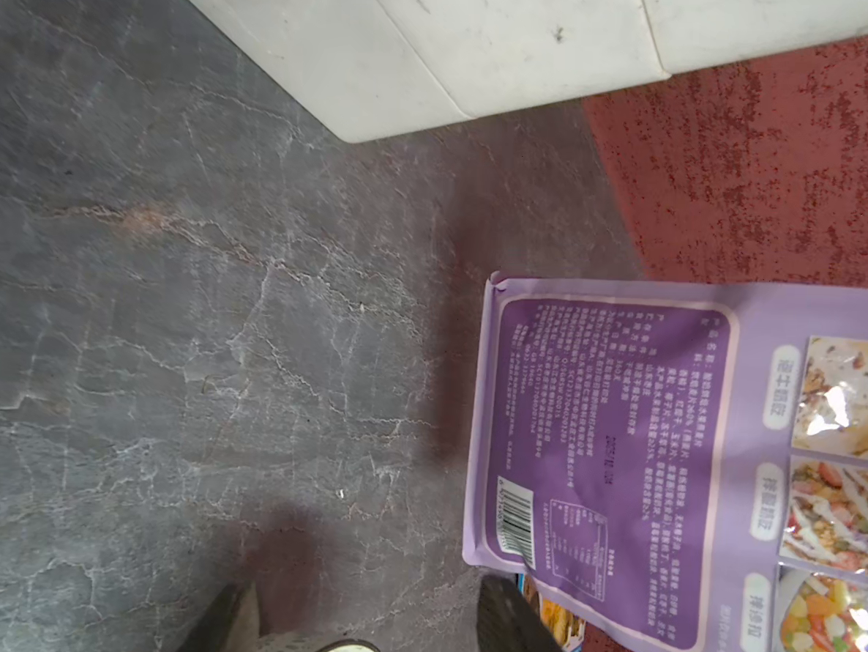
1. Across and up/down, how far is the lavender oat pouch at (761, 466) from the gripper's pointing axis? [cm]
right: 15.9 cm, down: 4.9 cm
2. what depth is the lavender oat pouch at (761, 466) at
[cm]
19.9 cm
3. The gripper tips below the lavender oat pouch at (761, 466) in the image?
yes
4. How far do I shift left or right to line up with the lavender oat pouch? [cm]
right: 15.9 cm
